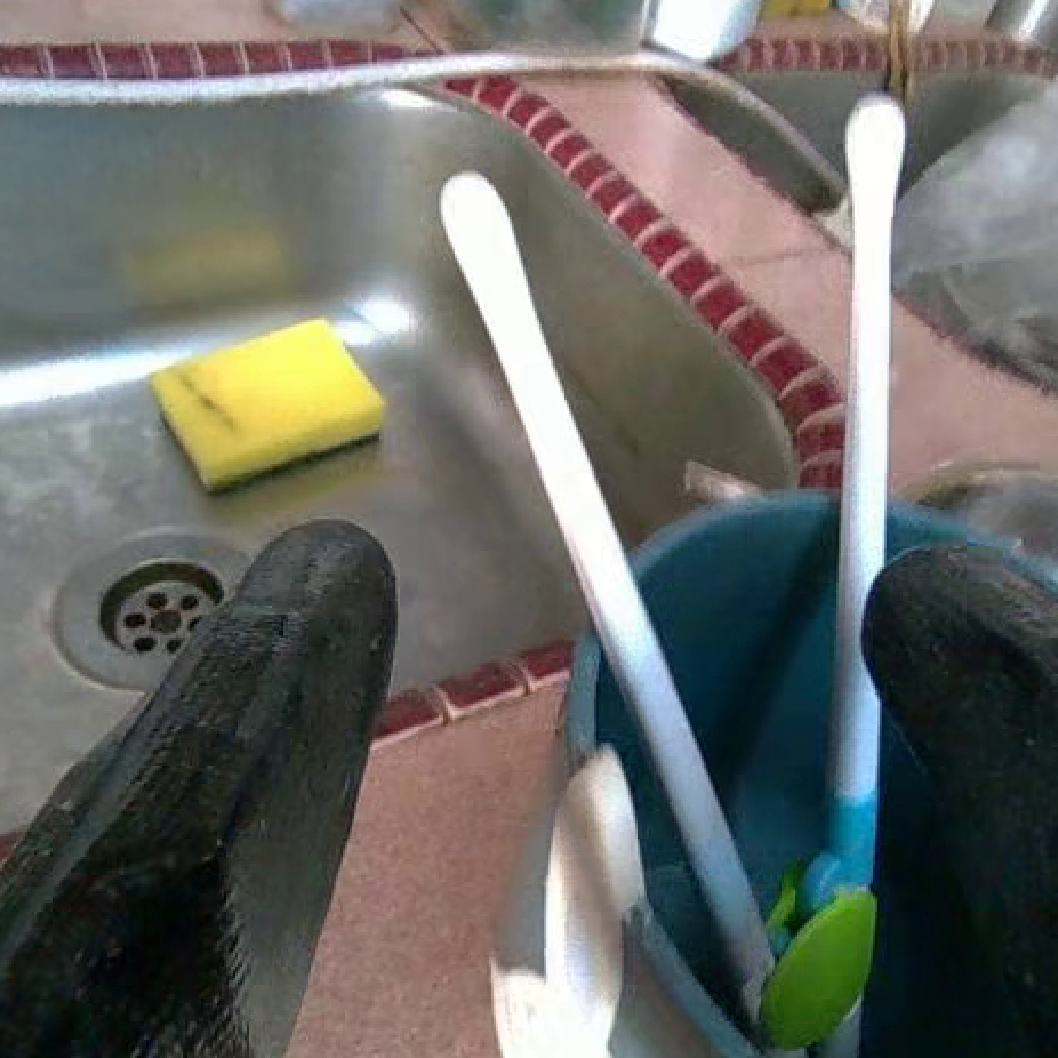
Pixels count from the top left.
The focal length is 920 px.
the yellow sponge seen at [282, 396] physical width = 93mm.
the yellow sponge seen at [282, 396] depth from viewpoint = 449mm.
